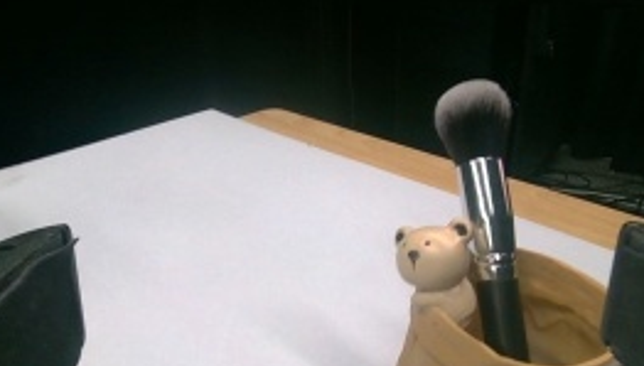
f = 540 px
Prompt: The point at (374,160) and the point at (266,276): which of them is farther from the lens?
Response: the point at (374,160)

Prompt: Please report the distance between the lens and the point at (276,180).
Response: roughly 19.8 in

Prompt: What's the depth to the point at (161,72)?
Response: roughly 44.6 in

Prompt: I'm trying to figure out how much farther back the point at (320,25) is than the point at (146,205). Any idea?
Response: roughly 42.6 in

